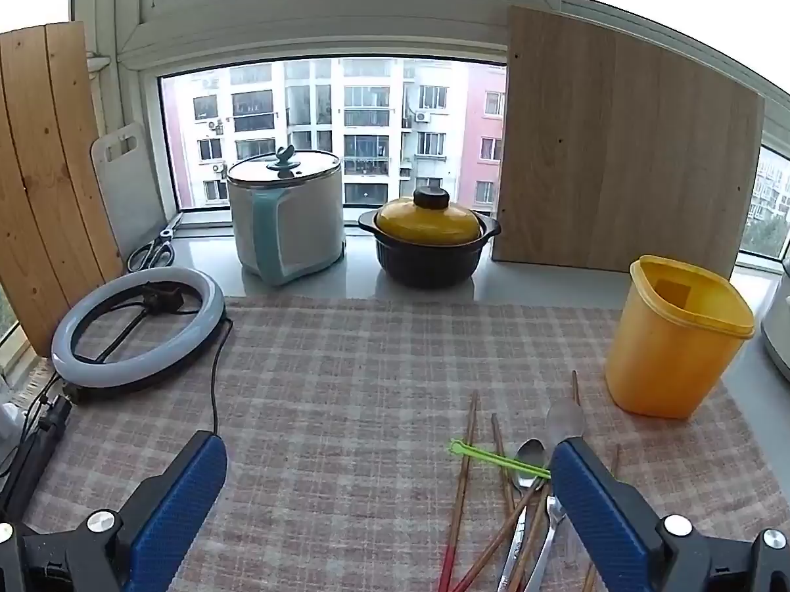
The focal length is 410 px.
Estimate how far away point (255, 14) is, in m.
0.47
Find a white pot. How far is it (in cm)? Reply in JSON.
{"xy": [288, 215], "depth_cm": 49.9}
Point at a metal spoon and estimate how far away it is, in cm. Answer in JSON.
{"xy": [531, 573], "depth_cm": 25.0}
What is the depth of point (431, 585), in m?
0.25
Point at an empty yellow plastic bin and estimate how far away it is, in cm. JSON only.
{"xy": [675, 337], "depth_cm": 30.2}
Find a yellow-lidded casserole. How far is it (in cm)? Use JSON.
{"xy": [429, 238], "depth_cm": 51.7}
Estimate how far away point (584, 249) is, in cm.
61.9
